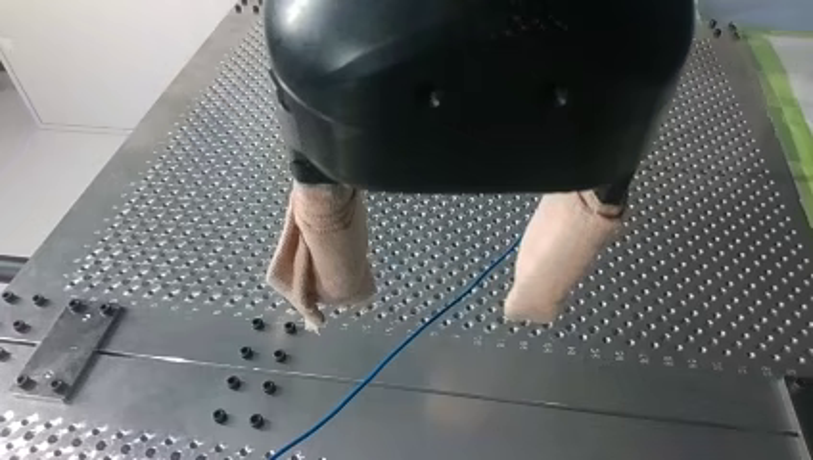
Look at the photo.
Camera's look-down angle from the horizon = 44°
